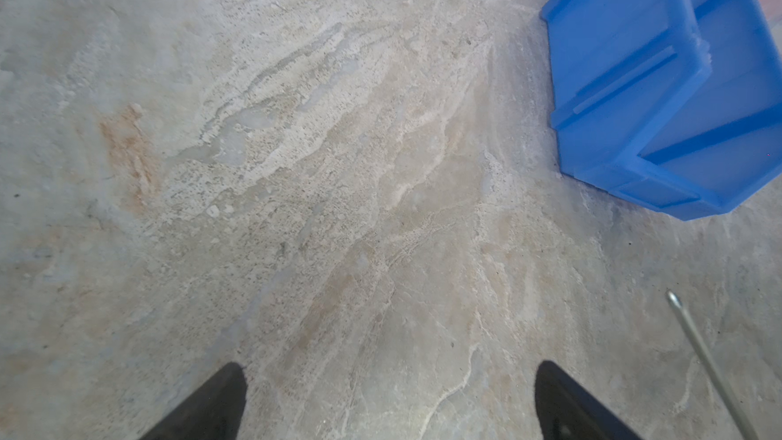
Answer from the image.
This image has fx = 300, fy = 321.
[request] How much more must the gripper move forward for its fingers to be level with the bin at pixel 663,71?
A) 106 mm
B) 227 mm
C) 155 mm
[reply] C) 155 mm
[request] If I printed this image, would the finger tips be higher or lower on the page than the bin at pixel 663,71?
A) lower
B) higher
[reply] A) lower
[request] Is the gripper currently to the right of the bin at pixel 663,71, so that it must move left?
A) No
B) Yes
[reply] A) No
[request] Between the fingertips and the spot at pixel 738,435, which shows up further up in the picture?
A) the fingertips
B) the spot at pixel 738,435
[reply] A) the fingertips
